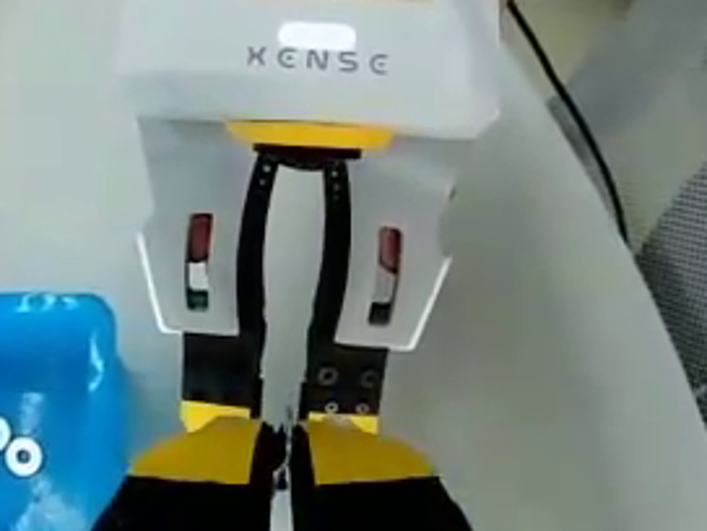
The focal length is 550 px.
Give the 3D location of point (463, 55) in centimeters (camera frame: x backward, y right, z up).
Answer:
(-7.4, 1.7, 2.9)

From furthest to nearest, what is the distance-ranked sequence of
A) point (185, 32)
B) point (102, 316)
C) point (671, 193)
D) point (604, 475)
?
1. point (671, 193)
2. point (604, 475)
3. point (102, 316)
4. point (185, 32)

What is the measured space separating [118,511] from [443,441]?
16.9cm

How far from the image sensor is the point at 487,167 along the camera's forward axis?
0.299m

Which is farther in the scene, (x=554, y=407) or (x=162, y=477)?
(x=554, y=407)

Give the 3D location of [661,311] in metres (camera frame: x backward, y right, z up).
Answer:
(-0.290, 0.183, -0.033)

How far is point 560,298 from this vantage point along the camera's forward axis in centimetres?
26.3

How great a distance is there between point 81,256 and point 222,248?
13.1cm

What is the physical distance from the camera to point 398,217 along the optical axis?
0.145 m

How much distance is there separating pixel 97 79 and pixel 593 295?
31.1cm

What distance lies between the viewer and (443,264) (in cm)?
15.0

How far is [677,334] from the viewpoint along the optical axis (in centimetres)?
28.1

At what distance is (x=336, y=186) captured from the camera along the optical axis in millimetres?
141

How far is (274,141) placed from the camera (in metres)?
0.084

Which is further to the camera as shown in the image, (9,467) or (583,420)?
(583,420)

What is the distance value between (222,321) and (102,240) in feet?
0.422

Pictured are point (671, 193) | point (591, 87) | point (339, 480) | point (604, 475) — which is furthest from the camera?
point (591, 87)

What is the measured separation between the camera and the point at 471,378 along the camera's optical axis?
236 millimetres

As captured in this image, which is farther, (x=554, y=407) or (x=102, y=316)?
(x=554, y=407)

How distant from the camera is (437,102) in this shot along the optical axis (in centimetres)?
7.7

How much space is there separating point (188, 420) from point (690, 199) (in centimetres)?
28.3

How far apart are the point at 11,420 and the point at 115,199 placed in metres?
0.122

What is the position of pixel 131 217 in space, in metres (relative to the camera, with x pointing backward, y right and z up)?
(-0.251, -0.108, 0.022)
